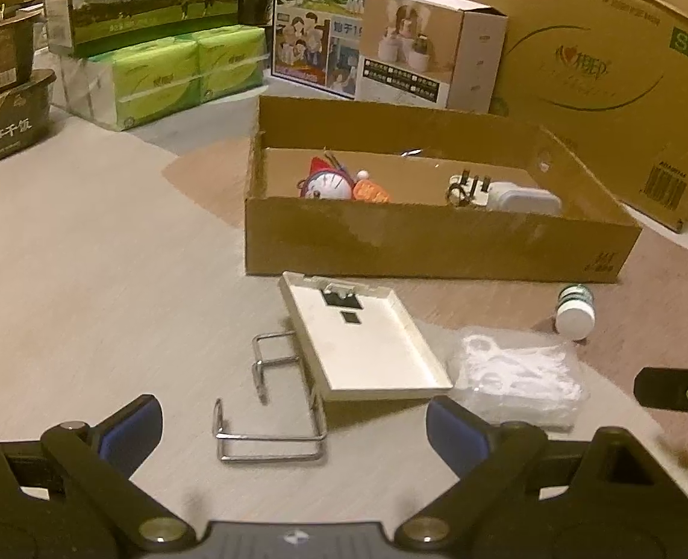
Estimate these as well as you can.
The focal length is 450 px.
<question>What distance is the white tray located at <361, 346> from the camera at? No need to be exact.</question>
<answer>25 cm.</answer>
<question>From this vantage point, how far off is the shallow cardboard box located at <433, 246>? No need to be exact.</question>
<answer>31 cm.</answer>
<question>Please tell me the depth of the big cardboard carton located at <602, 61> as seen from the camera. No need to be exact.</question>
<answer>43 cm.</answer>
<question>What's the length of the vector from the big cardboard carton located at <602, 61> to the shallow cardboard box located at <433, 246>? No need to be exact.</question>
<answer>37 cm.</answer>
